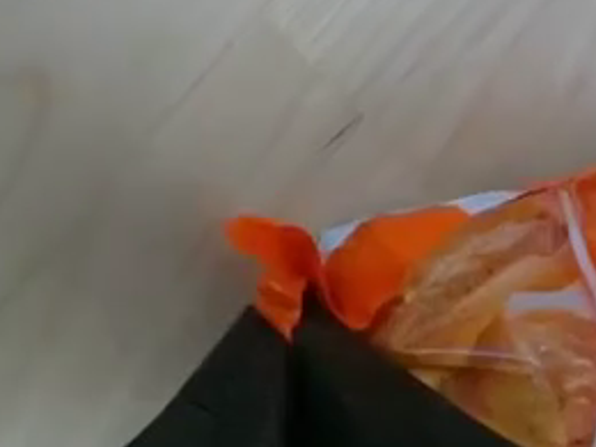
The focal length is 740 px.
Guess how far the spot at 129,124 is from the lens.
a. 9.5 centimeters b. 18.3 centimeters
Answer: a
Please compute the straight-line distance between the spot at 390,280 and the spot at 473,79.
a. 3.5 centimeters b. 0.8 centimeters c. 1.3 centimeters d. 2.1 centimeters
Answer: a
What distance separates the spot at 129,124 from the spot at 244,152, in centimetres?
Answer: 1.7 centimeters.
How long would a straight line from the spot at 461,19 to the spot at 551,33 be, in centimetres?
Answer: 1.6 centimeters.
